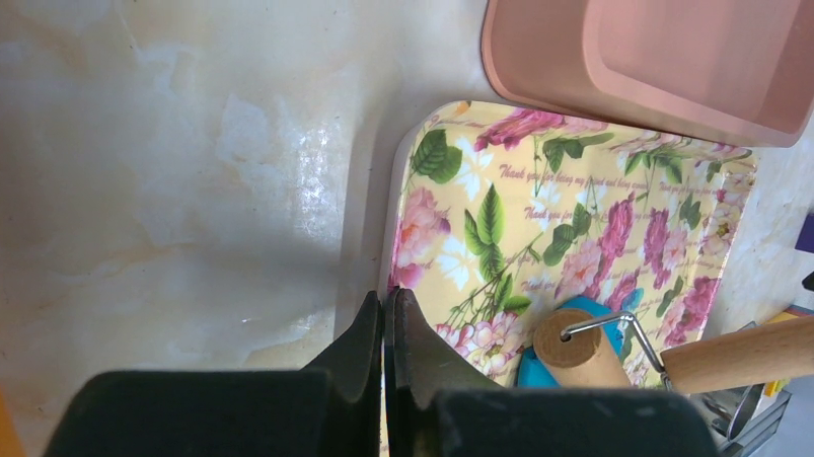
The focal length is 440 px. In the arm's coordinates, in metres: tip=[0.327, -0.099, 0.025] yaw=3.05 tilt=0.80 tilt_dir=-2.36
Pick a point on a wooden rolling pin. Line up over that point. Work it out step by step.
Wooden rolling pin: pixel (764, 354)
Spot straight below the gripper: (376, 291)
Offset right in the picture: about 0.151 m
Offset up in the picture: about -0.038 m
Picture right, in the arm's axes = (cos(yaw), sin(yaw)) = (cos(3.05), sin(3.05)) = (-0.996, 0.091)
Picture up, in the arm's axes = (-sin(yaw), cos(yaw)) = (-0.091, -0.996)
Move = offset right * picture right + offset up * picture up = 0.151 * (-0.996, 0.091) + (-0.038) * (-0.091, -0.996) = (-0.147, 0.052) m
Goal = tip + move = (0.327, -0.099) + (-0.147, 0.052) = (0.180, -0.047) m
Distance to move = sqrt((-0.147)^2 + 0.052^2) = 0.156 m
Lined up already (within 0.02 m)? 0.156 >= 0.02, so no
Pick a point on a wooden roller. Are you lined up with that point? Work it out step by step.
Wooden roller: pixel (579, 360)
Spot straight below the gripper: (376, 291)
Offset right in the picture: about 0.088 m
Offset up in the picture: about -0.044 m
Picture right, in the arm's axes = (cos(yaw), sin(yaw)) = (cos(3.05), sin(3.05)) = (-0.996, 0.091)
Picture up, in the arm's axes = (-sin(yaw), cos(yaw)) = (-0.091, -0.996)
Move = offset right * picture right + offset up * picture up = 0.088 * (-0.996, 0.091) + (-0.044) * (-0.091, -0.996) = (-0.084, 0.052) m
Goal = tip + move = (0.327, -0.099) + (-0.084, 0.052) = (0.243, -0.047) m
Distance to move = sqrt((-0.084)^2 + 0.052^2) = 0.099 m
Lined up (within 0.02 m)? 0.099 >= 0.02, so no
